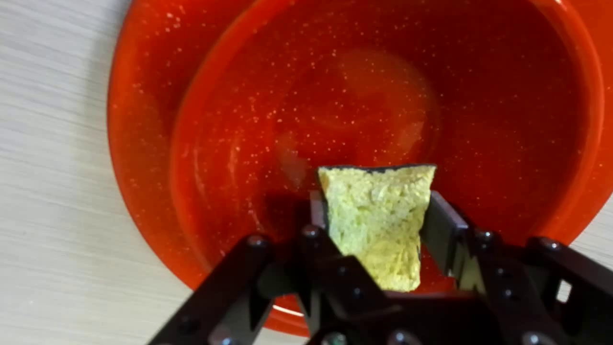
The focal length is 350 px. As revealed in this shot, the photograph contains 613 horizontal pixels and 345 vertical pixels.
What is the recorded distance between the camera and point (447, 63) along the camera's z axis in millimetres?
167

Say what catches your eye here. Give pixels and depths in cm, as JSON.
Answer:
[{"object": "sponge", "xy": [382, 192], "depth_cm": 15.0}]

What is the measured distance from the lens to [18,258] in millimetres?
209

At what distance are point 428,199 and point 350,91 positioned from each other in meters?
0.065

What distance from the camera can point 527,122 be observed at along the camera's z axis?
162 mm

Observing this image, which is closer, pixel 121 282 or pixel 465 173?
pixel 465 173

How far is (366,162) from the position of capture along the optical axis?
0.629 feet

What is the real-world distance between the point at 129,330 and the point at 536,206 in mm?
263

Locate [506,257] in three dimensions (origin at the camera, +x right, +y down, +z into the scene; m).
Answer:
(0.059, 0.025, 0.104)

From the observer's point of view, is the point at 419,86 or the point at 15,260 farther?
the point at 15,260

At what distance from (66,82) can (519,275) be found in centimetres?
19.5

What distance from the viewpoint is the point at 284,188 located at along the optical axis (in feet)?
0.623

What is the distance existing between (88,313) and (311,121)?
19.7cm

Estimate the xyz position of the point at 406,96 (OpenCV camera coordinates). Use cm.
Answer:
(5.2, -3.9, 18.1)

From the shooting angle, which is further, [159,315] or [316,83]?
[159,315]

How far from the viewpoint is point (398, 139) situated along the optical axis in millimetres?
189

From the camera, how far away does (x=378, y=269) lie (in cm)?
15.6

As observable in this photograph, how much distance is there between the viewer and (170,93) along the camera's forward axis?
0.500 ft
